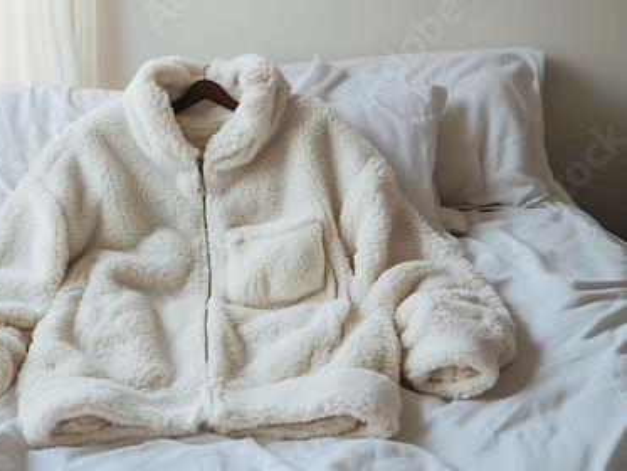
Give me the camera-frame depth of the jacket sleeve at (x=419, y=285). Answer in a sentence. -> In this image, the depth of the jacket sleeve at (x=419, y=285) is roughly 178cm.
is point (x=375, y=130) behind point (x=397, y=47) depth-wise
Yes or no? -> no
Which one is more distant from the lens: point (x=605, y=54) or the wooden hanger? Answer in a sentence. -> From the camera's viewpoint, the farther of point (x=605, y=54) and the wooden hanger is point (x=605, y=54).
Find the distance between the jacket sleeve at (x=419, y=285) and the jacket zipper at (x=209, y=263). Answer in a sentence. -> A straight line from the jacket sleeve at (x=419, y=285) to the jacket zipper at (x=209, y=263) would be 32cm long.
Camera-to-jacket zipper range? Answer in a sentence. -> In this image, the depth of the jacket zipper is roughly 188cm.
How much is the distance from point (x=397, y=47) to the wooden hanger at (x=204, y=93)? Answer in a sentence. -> The real-world distance between point (x=397, y=47) and the wooden hanger at (x=204, y=93) is approximately 62cm.
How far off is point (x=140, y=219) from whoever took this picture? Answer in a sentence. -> Point (x=140, y=219) has a depth from the camera of 191cm.
